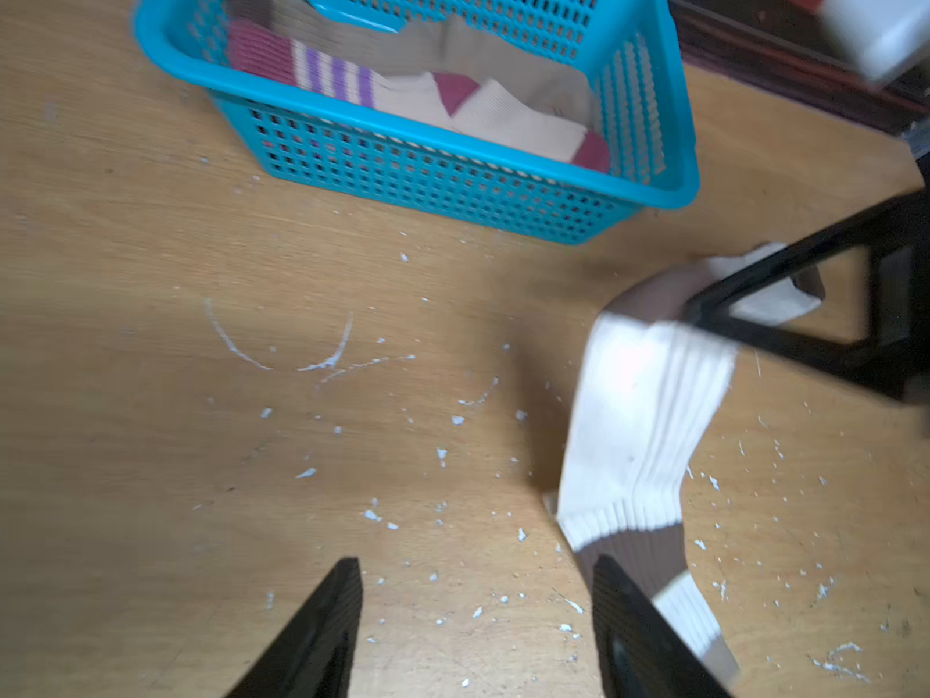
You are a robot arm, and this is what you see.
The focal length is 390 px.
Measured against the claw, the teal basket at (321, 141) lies left.
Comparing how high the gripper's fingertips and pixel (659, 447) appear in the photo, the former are lower.
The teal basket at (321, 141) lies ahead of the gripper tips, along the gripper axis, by 22.0 cm.
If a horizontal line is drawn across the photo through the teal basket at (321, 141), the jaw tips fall below it.
